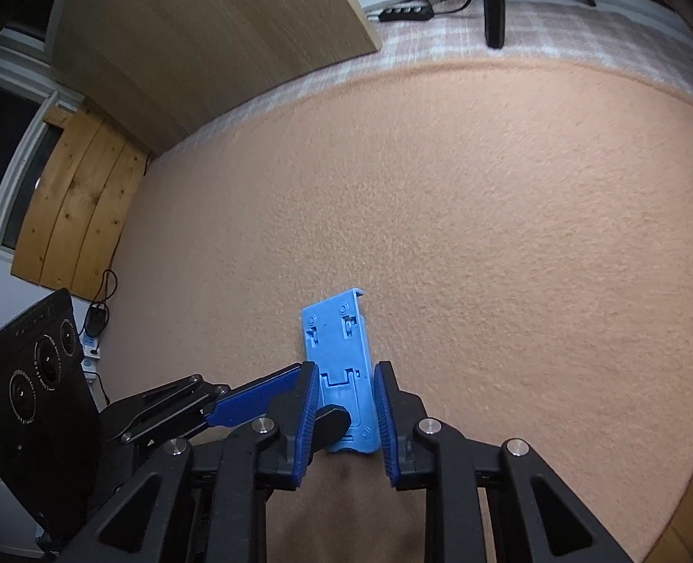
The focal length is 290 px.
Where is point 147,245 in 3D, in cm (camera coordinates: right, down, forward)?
(-31.6, -6.1, 38.3)

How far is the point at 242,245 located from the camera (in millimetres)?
230

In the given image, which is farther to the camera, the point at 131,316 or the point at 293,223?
the point at 131,316

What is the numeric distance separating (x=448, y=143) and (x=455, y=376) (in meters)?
0.131

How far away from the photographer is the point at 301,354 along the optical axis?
17.0 centimetres

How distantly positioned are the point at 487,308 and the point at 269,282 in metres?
0.142

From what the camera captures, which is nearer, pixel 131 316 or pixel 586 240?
pixel 586 240

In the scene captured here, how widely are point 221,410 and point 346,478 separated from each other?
77 mm

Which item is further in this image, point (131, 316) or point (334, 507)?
point (131, 316)

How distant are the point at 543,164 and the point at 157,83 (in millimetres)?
512

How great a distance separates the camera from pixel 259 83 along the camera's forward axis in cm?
29.6

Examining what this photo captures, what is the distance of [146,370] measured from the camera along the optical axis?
0.293 meters

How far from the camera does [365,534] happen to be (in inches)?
4.57

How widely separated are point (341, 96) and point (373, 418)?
24.7 cm

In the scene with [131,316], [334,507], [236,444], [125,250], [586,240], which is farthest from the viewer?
[125,250]

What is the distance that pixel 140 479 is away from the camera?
4.8 cm

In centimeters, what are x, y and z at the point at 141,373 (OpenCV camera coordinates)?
(-27.3, 11.8, 30.1)

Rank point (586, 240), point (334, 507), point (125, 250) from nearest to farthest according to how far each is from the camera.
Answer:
point (586, 240)
point (334, 507)
point (125, 250)

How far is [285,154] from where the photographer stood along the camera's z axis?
0.769 ft

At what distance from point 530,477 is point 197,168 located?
44.2cm

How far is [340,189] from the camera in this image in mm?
188

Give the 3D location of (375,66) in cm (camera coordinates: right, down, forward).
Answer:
(2.7, -19.9, 21.4)

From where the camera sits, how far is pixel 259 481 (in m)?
0.061
